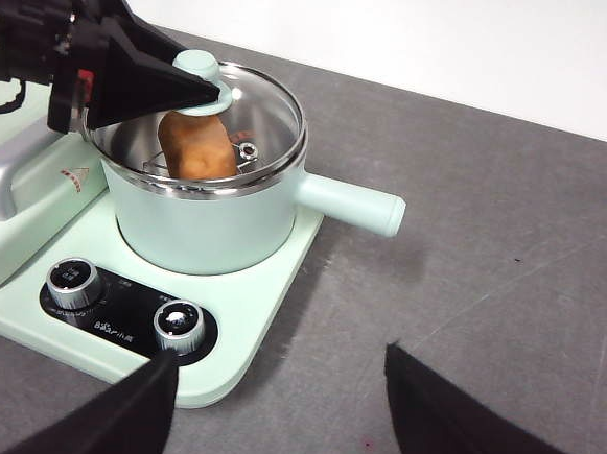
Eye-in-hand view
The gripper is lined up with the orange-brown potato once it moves 62mm left and 16mm up.
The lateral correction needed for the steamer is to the left.
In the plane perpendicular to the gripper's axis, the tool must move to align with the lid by 17mm left and 34mm up.
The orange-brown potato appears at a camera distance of 350mm.
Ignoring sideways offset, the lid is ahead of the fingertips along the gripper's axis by 303mm.
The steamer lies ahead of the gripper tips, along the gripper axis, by 214mm.
